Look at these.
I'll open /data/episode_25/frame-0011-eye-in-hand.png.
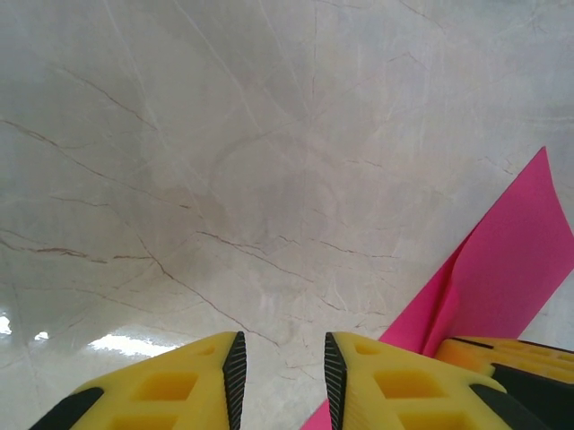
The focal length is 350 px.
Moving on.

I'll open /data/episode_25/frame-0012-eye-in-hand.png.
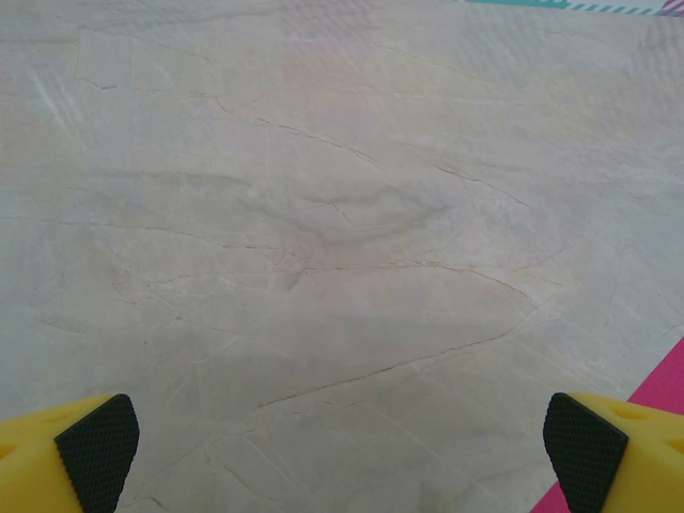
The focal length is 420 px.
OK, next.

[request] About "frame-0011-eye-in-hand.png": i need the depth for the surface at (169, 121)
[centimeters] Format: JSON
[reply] {"value_cm": 9.5}
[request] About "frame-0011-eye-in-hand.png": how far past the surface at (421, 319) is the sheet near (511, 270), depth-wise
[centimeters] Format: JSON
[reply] {"value_cm": 3.1}
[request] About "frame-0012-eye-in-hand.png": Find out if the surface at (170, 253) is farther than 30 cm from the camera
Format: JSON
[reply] {"value": false}
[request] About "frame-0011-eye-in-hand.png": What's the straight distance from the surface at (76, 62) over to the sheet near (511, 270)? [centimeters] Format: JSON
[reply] {"value_cm": 22.7}
